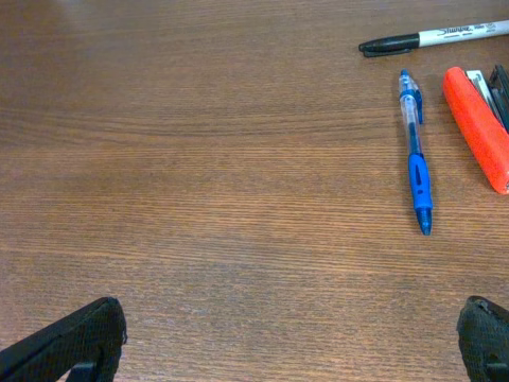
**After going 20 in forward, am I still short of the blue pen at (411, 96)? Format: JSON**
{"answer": false}

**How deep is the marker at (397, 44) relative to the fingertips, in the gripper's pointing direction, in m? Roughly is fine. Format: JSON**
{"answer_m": 0.25}

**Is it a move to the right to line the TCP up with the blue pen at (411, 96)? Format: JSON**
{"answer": true}

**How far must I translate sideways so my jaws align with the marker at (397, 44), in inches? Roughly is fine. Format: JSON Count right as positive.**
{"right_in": 3}

